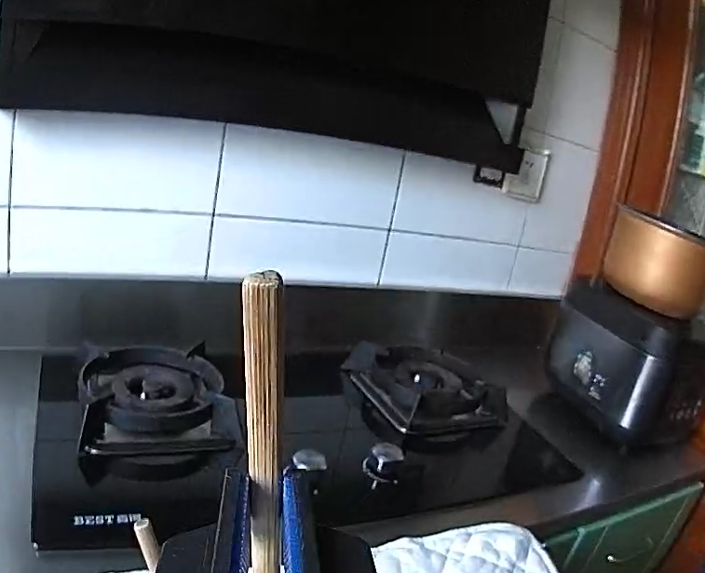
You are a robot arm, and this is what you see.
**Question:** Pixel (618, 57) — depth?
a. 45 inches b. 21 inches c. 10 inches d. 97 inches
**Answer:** a.

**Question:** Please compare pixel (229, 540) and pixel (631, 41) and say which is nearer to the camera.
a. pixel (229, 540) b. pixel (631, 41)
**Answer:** a.

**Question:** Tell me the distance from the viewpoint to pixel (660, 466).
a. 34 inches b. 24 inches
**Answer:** a.

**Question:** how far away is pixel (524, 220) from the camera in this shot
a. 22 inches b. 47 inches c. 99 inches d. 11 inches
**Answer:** b.

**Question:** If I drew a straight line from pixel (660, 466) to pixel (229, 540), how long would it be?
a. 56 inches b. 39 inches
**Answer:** b.

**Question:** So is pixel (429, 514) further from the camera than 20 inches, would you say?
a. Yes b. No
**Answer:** a.

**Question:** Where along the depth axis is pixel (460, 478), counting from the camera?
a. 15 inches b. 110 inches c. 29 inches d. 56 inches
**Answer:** c.

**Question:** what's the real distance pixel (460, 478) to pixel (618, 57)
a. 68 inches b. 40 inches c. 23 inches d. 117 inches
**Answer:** b.

